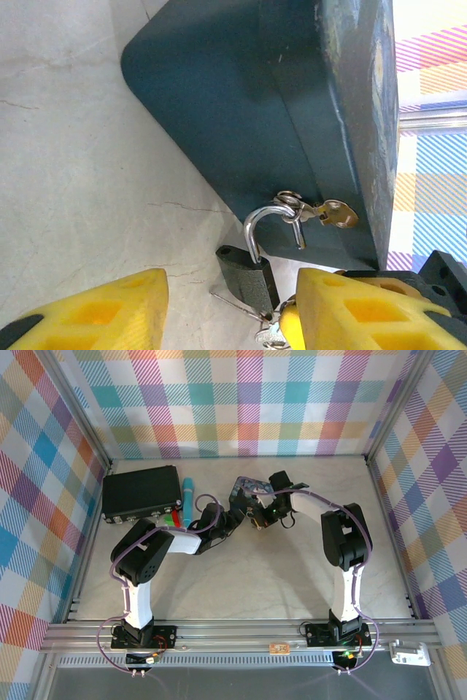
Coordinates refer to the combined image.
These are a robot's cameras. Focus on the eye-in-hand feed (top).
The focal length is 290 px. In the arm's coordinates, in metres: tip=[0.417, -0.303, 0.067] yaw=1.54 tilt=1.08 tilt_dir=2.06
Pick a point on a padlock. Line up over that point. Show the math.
Padlock: at (247, 275)
Going straight down, the gripper lands at: (143, 264)
Offset right in the picture ≈ 0.044 m
Offset up in the picture ≈ -0.014 m
Picture right, in the arm's axes = (cos(yaw), sin(yaw)) = (cos(1.54), sin(1.54)) = (0.031, 1.000)
Picture up, in the arm's axes = (-sin(yaw), cos(yaw)) = (-1.000, 0.031)
Move = offset right × picture right + offset up × picture up = 0.044 × (0.031, 1.000) + (-0.014) × (-1.000, 0.031) = (0.015, 0.044) m
New position = tip + move = (0.417, -0.303) + (0.015, 0.044) = (0.432, -0.259) m
Distance to move = √(0.015² + 0.044²) = 0.046 m
Already lined up (within 0.02 m)? 0.046 ≥ 0.02, so no
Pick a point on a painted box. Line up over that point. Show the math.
Painted box: at (241, 110)
Going straight down, the gripper lands at: (143, 264)
Offset right in the picture ≈ 0.001 m
Offset up in the picture ≈ 0.057 m
Picture right, in the arm's axes = (cos(yaw), sin(yaw)) = (cos(1.54), sin(1.54)) = (0.031, 1.000)
Picture up, in the arm's axes = (-sin(yaw), cos(yaw)) = (-1.000, 0.031)
Move = offset right × picture right + offset up × picture up = 0.001 × (0.031, 1.000) + 0.057 × (-1.000, 0.031) = (-0.057, 0.003) m
New position = tip + move = (0.417, -0.303) + (-0.057, 0.003) = (0.360, -0.300) m
Distance to move = √((-0.057)² + 0.003²) = 0.057 m
Already lined up (within 0.02 m)? 0.057 ≥ 0.02, so no
